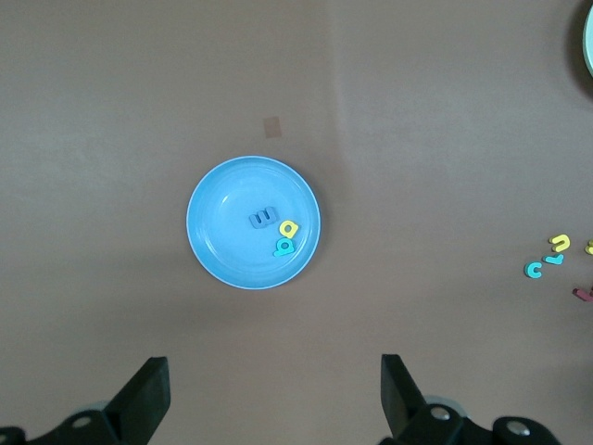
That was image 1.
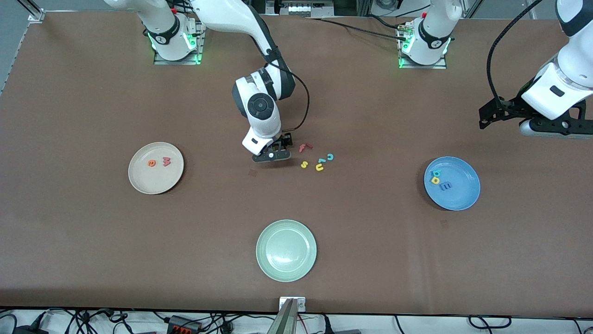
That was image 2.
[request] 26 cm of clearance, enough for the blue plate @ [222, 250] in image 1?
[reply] yes
